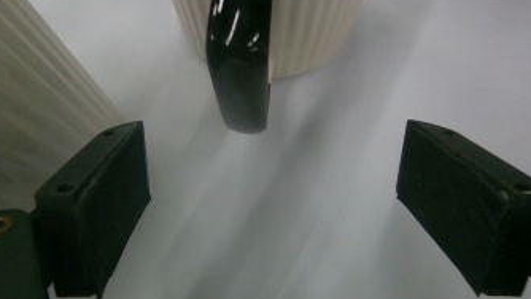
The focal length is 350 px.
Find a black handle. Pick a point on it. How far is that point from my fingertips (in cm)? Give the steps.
Where the fingertips would meet: at (269, 142), depth ≈ 11.4 cm
Black handle: at (239, 23), depth ≈ 7.9 cm
Forward = object depth - fingertip depth = 7.9 - 11.4 = -3.5 cm
Right of the fingertips ≈ -1.0 cm
Down from the fingertips ≈ -2.9 cm
Straight-line distance = sqrt(forward^2 + right^2 + down^2) = sqrt((-3.5)^2 + (-1.0)^2 + (-2.9)^2) = 4.7 cm
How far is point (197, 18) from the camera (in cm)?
13.6
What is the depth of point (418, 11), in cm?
17.3
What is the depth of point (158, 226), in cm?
13.6
